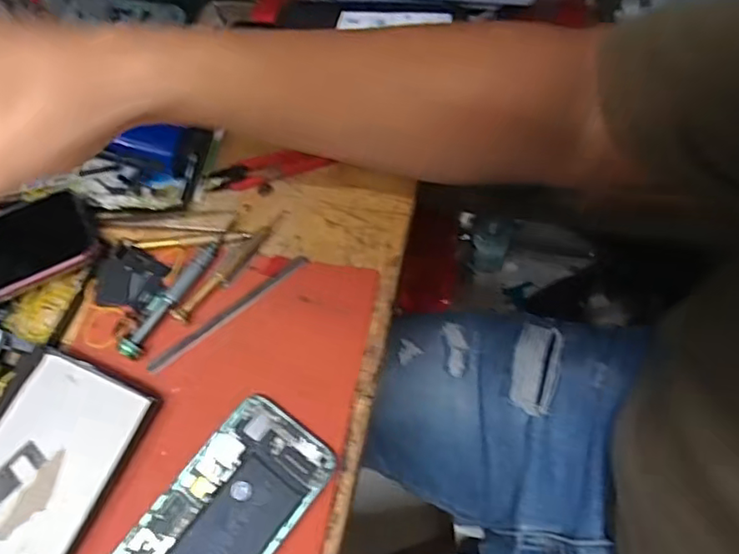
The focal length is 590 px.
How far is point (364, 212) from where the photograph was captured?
44.7 cm

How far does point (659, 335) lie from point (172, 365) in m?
0.355

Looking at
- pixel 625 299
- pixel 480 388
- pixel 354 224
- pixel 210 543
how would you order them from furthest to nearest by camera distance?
pixel 625 299, pixel 480 388, pixel 354 224, pixel 210 543

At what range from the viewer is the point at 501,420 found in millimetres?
524

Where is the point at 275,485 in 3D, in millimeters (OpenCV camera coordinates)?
(-57, 126, 358)

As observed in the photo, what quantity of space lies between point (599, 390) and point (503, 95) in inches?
12.05

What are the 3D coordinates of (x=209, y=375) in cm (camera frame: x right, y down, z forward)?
(-10.6, 6.6, 39.4)

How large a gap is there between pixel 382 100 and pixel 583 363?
333mm

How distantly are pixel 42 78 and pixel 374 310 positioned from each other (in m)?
0.242

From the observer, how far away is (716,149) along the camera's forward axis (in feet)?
0.991

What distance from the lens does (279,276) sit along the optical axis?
422mm

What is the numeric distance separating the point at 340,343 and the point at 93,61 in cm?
22.9

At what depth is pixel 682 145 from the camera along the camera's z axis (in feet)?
1.008

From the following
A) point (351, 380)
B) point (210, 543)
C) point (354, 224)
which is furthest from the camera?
point (354, 224)

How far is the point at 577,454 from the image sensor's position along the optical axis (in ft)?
1.588

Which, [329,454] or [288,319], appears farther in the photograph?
[288,319]

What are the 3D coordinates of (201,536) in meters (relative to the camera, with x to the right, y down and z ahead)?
(-0.098, 0.152, 0.347)

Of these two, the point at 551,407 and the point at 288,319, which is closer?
the point at 288,319

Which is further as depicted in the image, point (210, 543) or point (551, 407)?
point (551, 407)

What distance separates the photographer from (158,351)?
40.4 centimetres

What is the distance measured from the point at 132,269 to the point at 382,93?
236 millimetres

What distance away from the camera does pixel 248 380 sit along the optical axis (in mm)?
390

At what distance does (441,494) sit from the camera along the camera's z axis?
0.556 m
